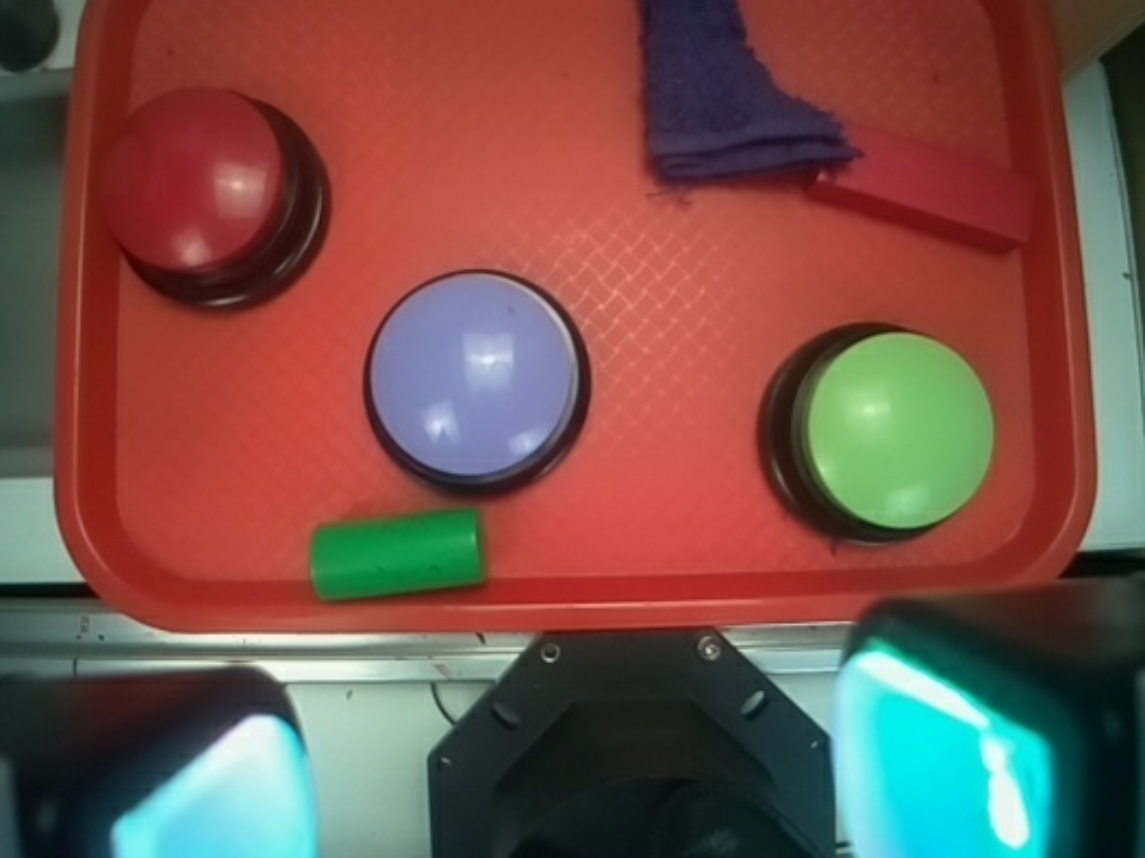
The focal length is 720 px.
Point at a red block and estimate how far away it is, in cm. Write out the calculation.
Position in the image: (922, 190)
Endpoints: (914, 229), (938, 148)
Span in pixels = √((938 − 914)² + (229 − 148)²) = 84 px
Physical span ≈ 3.4 cm
Depth = focal length × physical span / span in pixels = 720 × 3.4 / 84 = 29.1 cm
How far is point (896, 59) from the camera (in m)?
0.29
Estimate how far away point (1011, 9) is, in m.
0.29
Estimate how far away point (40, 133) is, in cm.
28.0
